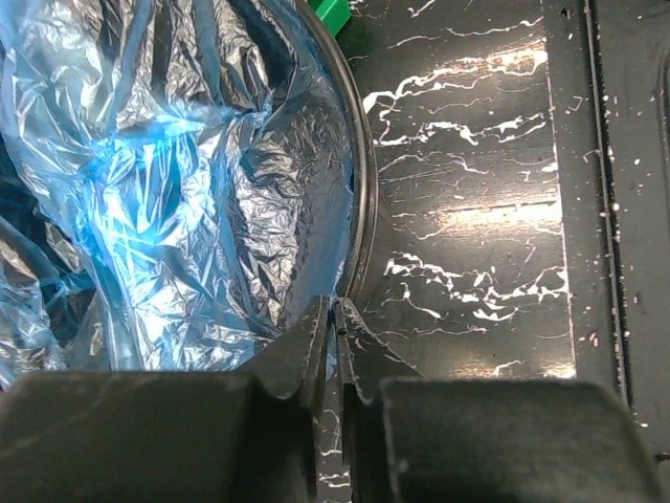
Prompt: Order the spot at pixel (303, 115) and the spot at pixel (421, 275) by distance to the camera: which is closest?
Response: the spot at pixel (303, 115)

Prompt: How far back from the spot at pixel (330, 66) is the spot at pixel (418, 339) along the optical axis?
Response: 0.262 m

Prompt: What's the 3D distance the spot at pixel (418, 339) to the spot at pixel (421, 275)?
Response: 0.064 m

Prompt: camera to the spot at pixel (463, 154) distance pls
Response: 0.403 m

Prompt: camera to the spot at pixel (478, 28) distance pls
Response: 0.401 m

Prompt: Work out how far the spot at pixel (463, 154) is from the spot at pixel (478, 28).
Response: 0.126 m

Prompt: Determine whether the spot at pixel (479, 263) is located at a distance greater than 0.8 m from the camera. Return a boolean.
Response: false

